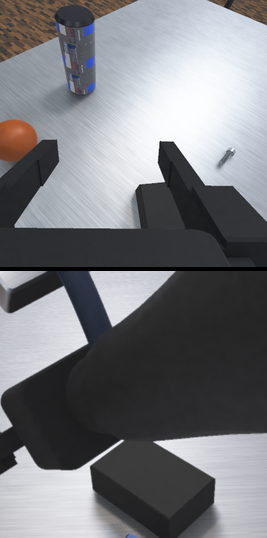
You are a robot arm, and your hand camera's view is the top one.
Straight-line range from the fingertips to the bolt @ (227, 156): nine inches.
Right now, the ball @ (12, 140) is five inches from the gripper tips.
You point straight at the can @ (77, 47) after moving two inches to the left and four inches up.
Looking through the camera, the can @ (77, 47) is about ten inches away.
